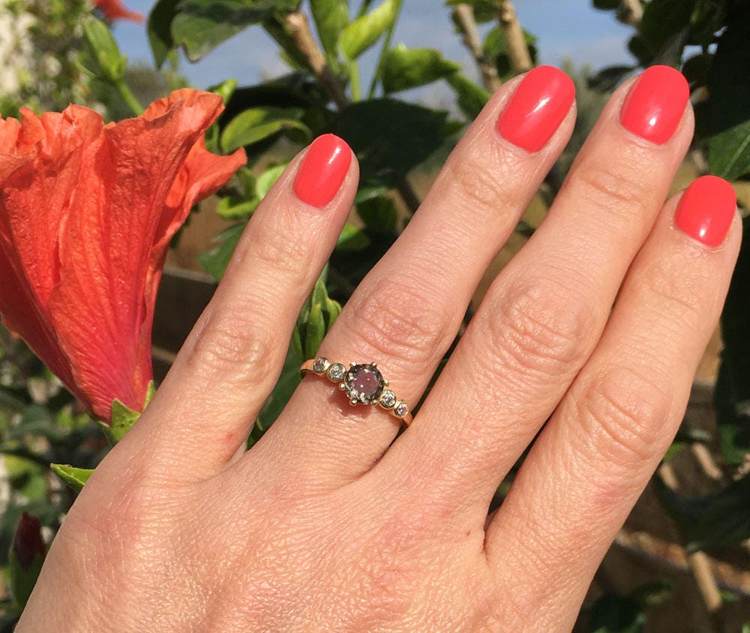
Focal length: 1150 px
> Can you estimate how long the gemstone ring at (359, 385) is?
1.9 cm
> I'd like the distance from the camera to the gemstone ring at (359, 385).
18.5 cm
